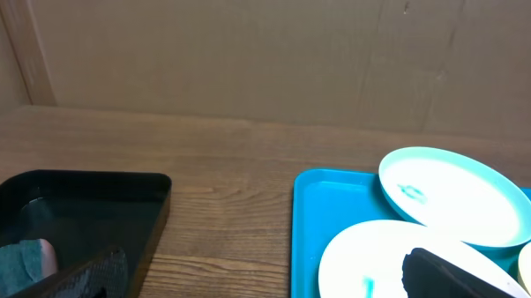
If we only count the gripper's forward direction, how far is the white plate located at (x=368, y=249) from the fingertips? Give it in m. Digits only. 0.17
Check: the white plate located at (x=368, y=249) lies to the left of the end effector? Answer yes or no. no
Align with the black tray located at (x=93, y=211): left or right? left
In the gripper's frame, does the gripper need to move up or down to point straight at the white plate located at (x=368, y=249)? down
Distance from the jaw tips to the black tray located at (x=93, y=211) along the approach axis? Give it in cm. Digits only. 21
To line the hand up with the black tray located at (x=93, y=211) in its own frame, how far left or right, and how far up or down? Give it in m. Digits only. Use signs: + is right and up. -0.21, -0.14
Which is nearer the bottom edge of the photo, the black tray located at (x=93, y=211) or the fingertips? the fingertips
